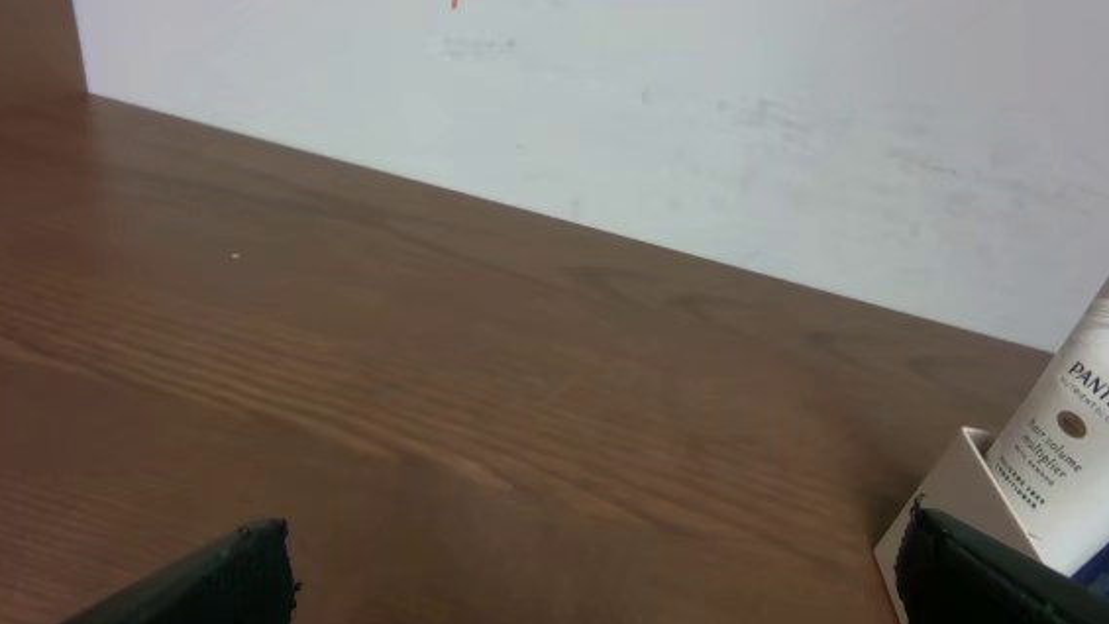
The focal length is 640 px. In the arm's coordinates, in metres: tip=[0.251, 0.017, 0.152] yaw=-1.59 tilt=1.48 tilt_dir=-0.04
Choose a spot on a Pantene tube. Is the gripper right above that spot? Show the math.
Pantene tube: pixel (1100, 444)
Spot straight below the gripper: below the image
Gap right in the image ≈ 0.202 m
Gap up in the image ≈ 0.109 m
Image right, in the arm's axes = (cos(yaw), sin(yaw)) = (cos(-1.59), sin(-1.59)) = (-0.019, -1.000)
Image up, in the arm's axes = (-sin(yaw), cos(yaw)) = (1.000, -0.019)
Move = gap right * image right + gap up * image up = 0.202 * (-0.019, -1.000) + 0.109 * (1.000, -0.019) = (0.105, -0.204) m
Goal = tip + move = (0.251, 0.017) + (0.105, -0.204) = (0.356, -0.187) m
Distance to move = sqrt(0.105^2 + (-0.204)^2) = 0.229 m
Lined up (within 0.02 m)? 0.229 >= 0.02, so no
